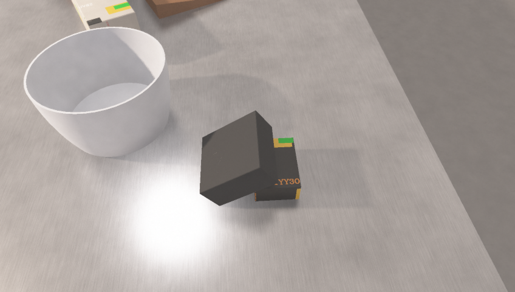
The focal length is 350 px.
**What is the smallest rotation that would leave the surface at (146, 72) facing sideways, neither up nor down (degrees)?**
12 deg.

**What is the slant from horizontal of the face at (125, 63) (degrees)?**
80 deg.

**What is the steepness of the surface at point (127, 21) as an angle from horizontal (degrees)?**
90 deg.

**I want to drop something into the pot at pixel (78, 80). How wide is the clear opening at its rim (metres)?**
0.139 metres.

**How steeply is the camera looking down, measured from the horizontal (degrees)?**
51 deg.

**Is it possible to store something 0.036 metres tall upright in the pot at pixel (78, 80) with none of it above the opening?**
Yes.

